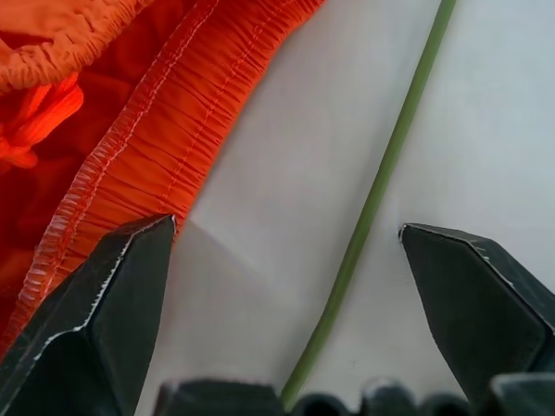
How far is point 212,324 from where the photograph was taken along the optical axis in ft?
0.337

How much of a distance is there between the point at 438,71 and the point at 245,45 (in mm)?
62

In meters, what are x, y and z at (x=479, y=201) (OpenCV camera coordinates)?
(0.060, -0.002, 0.109)

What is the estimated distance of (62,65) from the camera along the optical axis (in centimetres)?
7.8

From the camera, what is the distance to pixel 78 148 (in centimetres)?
10.5

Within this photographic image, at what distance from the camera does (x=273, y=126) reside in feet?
0.379

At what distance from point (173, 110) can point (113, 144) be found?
2.0cm

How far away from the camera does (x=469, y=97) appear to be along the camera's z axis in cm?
11.6

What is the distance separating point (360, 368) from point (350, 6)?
11.5 centimetres

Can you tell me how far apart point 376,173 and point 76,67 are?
84mm

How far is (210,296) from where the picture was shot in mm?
104

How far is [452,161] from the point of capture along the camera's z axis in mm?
111

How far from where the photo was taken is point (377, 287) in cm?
10.5

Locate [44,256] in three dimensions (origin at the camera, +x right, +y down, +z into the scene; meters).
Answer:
(-0.062, 0.013, 0.094)

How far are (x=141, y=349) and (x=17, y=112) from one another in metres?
0.066

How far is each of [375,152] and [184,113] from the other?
5.8cm

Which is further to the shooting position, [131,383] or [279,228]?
[279,228]

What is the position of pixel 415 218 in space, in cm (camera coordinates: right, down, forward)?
(4.1, 0.3, 11.0)

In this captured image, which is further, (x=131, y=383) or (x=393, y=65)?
(x=393, y=65)

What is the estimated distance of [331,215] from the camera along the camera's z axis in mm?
108
